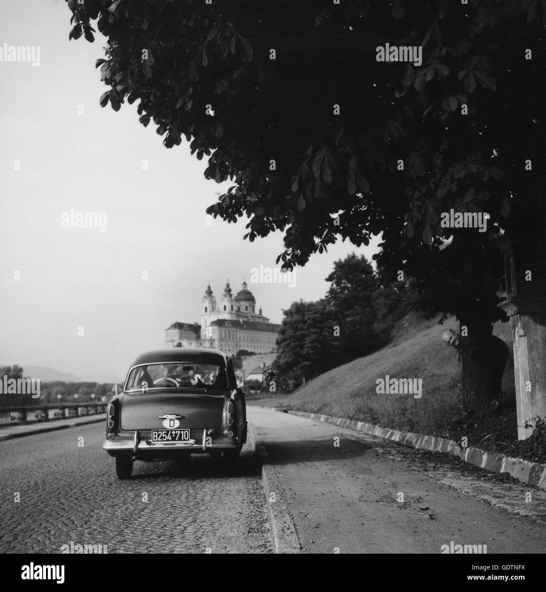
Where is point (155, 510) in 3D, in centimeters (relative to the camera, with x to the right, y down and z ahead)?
(-126, 231, 682)

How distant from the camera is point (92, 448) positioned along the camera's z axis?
15.1 metres

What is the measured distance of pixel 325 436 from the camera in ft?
49.0

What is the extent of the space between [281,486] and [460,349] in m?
5.63

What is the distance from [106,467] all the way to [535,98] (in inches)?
349

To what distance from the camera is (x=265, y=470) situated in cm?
905

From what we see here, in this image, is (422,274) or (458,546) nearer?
(458,546)

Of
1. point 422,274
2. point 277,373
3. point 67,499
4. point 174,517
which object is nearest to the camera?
point 174,517

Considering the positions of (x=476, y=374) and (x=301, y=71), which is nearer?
(x=301, y=71)

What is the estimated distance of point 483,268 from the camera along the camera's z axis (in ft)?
37.6

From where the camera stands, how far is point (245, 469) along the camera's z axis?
10.5 metres

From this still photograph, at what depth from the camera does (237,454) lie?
9672mm

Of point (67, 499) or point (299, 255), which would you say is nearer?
point (67, 499)

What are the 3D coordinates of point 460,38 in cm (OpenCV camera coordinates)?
(199, -274, 676)

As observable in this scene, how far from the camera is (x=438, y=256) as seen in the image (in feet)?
38.1

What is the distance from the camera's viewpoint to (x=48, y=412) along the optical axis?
104 ft

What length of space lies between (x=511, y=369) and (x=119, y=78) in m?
14.3

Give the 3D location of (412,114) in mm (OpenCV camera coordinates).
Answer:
(1611, -2095, 7320)

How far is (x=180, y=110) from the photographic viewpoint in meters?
8.30

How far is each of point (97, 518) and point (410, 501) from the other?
3151mm

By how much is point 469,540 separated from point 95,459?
9.24m

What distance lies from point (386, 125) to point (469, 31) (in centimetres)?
159

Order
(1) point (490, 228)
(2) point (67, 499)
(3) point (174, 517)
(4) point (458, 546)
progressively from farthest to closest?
(1) point (490, 228) > (2) point (67, 499) > (3) point (174, 517) > (4) point (458, 546)
